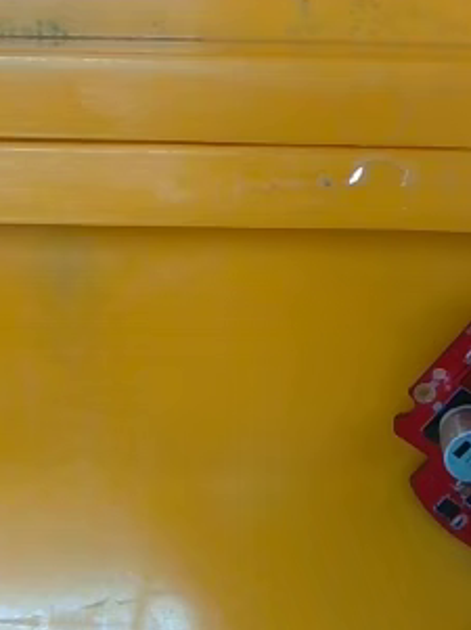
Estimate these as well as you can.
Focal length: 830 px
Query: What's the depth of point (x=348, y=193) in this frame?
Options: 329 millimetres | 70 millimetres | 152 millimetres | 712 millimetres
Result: 152 millimetres
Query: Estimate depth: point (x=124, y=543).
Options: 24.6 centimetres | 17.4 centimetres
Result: 24.6 centimetres
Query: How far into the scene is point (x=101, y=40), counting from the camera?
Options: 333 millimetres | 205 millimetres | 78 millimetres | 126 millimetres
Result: 205 millimetres
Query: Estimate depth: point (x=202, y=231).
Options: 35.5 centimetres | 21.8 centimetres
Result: 21.8 centimetres
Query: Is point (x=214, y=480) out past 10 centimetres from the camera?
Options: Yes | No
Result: Yes
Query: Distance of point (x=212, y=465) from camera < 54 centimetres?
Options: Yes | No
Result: Yes
